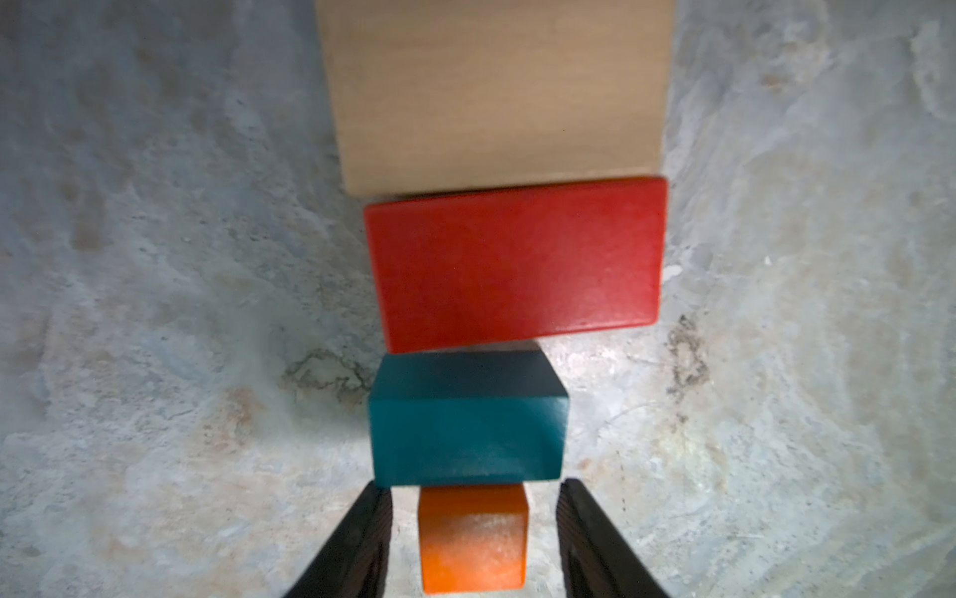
**Question:** Scanning this photo from top to bottom, which of the teal cuboid or the orange cube at x=473, y=520 do you reach last?
Options: the orange cube | the teal cuboid
**Answer:** the orange cube

**Question:** Which of the teal cuboid or the orange cube at x=473, y=520 would a wiper moving upward from the image's bottom border reach sooner?
Options: the teal cuboid | the orange cube
**Answer:** the orange cube

